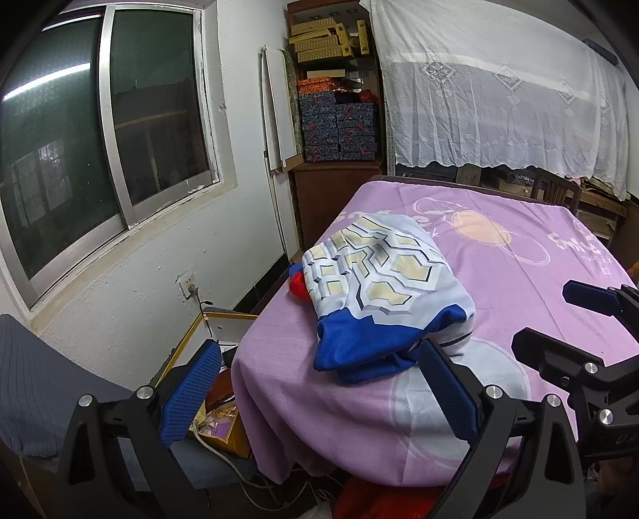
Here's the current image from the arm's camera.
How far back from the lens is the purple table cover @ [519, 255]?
38.9 centimeters

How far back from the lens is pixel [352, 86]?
157.2 centimeters

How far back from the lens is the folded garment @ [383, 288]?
25.3 centimeters

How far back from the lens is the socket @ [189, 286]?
101.6 centimeters

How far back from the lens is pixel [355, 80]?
154.0 centimeters

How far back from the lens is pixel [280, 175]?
158.6 centimeters

